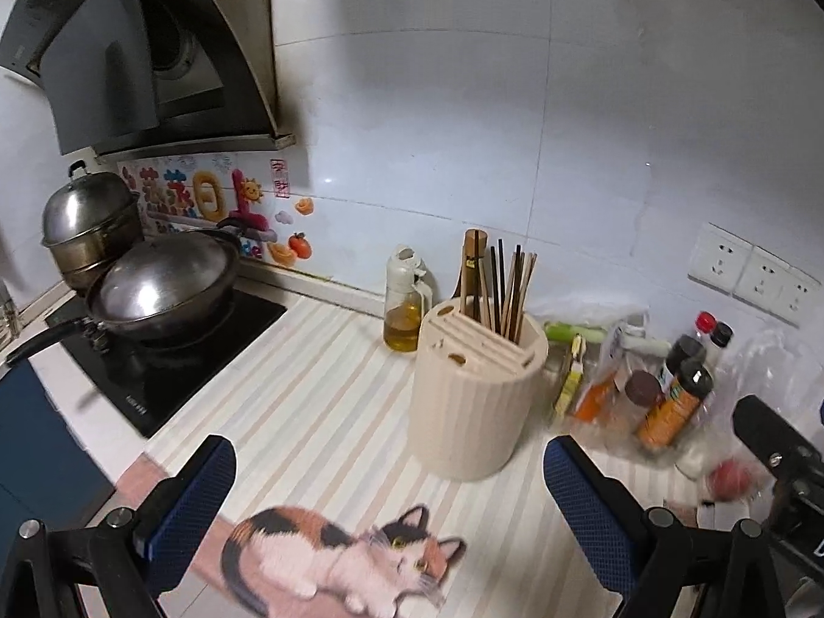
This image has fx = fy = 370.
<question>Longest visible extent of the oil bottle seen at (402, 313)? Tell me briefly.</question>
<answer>It's about 19.0 cm long.</answer>
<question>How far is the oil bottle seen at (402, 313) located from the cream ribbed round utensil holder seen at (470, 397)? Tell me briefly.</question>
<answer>Around 28.4 cm.</answer>
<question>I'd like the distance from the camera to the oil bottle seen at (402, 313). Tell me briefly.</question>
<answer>I'd say 63.1 cm.</answer>
